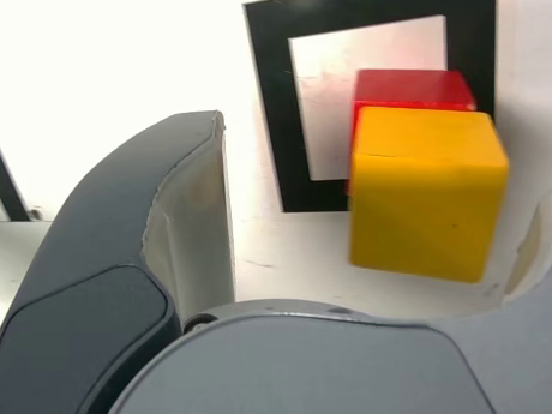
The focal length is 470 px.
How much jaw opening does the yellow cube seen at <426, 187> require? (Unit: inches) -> 1.5 inches
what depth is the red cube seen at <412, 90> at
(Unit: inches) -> 6.8 inches
